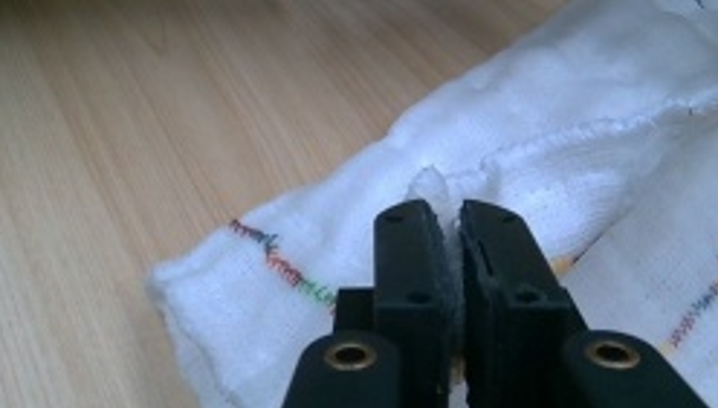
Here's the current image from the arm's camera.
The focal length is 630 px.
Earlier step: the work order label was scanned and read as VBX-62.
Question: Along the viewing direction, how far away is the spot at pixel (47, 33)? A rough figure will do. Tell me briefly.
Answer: Approximately 10 in.

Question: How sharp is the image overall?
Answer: Soft and slightly blurry

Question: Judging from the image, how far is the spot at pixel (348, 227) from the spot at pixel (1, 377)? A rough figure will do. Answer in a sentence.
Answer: It's about 4 in.

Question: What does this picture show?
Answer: A black two-fingered gripper is pinching a piece of white fabric with colourful stitching, which lies on a surface with a wood-grain look.

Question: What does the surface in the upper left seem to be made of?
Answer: Wood or wood-effect laminate

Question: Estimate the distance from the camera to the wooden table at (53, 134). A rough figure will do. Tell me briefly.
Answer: Close to 9 in.

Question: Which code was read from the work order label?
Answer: The work order label was read as VBX-62.

